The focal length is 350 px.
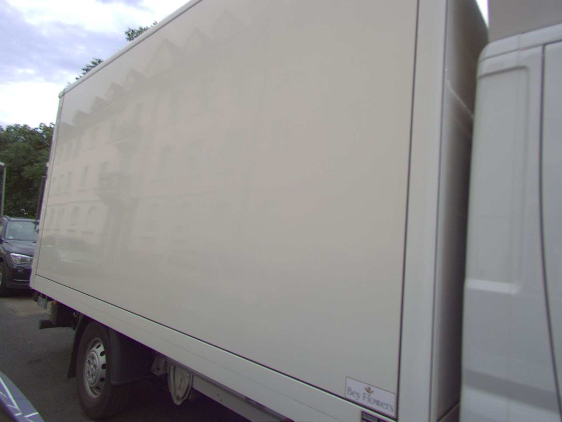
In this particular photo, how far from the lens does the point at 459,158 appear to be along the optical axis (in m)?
1.12

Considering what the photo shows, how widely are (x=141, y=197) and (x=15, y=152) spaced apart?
101 feet

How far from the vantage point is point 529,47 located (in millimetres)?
1011

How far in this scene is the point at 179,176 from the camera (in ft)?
7.23

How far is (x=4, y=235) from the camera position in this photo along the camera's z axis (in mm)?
7231

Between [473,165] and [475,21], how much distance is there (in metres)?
0.49

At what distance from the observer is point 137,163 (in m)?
2.34

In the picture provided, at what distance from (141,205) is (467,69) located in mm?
2068

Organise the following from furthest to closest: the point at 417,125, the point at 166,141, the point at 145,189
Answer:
the point at 166,141 > the point at 145,189 > the point at 417,125

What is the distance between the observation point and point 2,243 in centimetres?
681

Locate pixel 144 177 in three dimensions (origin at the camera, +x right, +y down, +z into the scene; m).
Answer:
(-0.94, -0.22, 2.38)

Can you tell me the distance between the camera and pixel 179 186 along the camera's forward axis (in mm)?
2216

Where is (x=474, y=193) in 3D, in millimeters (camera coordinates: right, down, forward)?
(590, -53, 1075)

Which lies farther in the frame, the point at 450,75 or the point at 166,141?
the point at 166,141

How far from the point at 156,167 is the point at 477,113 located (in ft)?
6.56

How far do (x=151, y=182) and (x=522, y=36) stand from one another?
1.83m

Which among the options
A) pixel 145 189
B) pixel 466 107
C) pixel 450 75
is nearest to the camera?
pixel 466 107

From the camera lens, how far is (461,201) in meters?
1.02

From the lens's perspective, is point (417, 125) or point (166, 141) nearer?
point (417, 125)

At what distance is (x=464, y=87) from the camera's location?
42.4 inches

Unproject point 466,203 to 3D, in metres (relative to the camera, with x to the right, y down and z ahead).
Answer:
(0.53, -0.02, 1.02)

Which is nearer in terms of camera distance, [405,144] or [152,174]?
[405,144]

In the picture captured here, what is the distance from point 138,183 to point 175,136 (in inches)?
14.7
